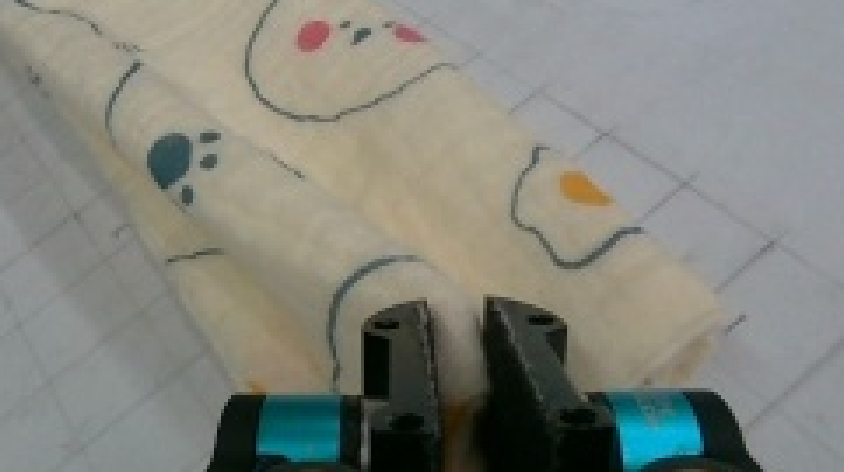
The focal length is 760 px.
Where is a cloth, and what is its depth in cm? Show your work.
Location: (337, 190)
Opposite edges: (182, 294), (415, 28)
Apparent span = sqrt((415 - 182)^2 + (294 - 28)^2) = 354 px
Physical span: about 7.4 cm
Distance from the camera = focal length * physical span / apparent span = 760 * 7.4 / 354 = 15.9 cm
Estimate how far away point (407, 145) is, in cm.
14.2
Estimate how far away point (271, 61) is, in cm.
17.2
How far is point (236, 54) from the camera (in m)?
0.177
